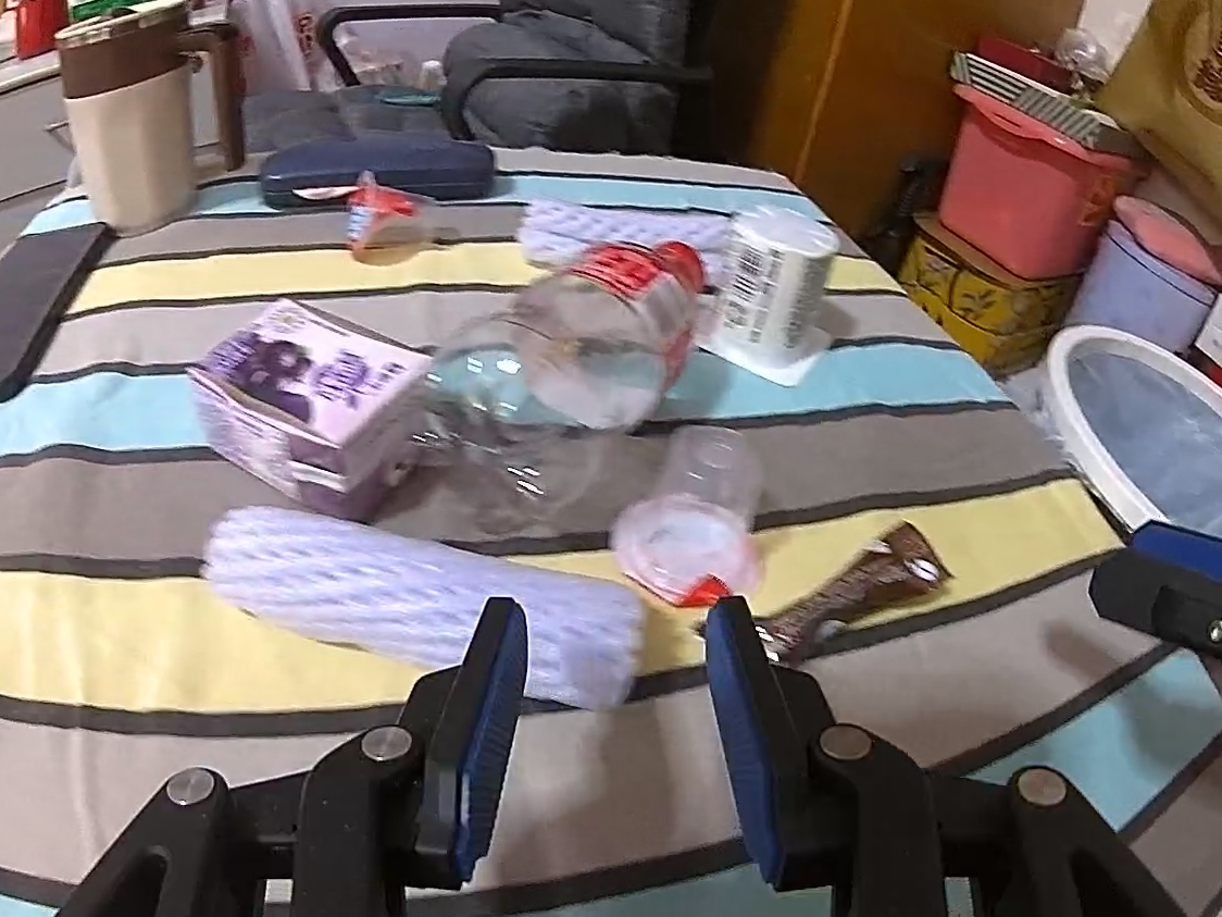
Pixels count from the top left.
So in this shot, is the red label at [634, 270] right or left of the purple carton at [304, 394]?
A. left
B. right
B

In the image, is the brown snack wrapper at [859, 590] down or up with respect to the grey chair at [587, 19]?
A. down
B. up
A

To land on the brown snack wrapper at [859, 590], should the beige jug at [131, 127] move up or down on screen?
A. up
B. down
B

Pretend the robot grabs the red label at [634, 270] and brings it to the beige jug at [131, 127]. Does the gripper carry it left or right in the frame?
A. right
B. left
B

